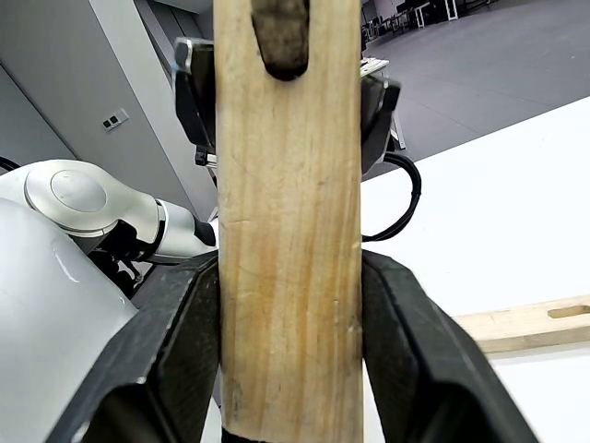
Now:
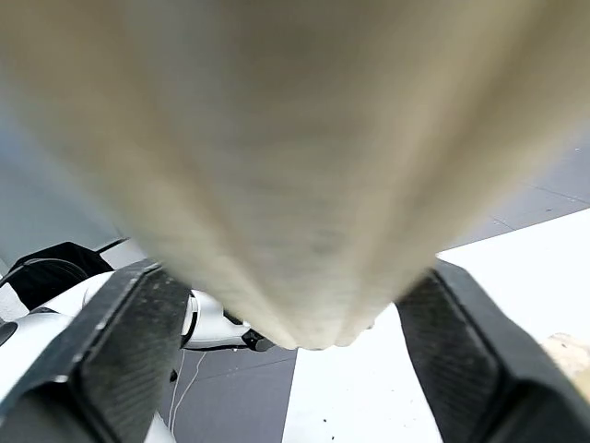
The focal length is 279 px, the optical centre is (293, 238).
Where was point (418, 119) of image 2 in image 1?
out of view
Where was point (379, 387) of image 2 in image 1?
hidden
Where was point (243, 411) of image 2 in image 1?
hidden
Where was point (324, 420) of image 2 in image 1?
hidden
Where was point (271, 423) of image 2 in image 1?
hidden
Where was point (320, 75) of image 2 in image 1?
out of view
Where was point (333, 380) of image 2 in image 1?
hidden
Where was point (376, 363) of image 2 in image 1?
hidden
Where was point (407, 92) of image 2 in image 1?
out of view
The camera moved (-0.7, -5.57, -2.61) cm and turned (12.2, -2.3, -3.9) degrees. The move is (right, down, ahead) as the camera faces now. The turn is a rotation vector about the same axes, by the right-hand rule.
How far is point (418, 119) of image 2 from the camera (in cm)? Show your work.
Match in image 1: out of view, so can't triangulate
Depth by eye ≈ 7.0 cm
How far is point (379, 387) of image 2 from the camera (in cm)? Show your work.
Match in image 1: hidden, so can't triangulate
Depth by eye ≈ 39.8 cm
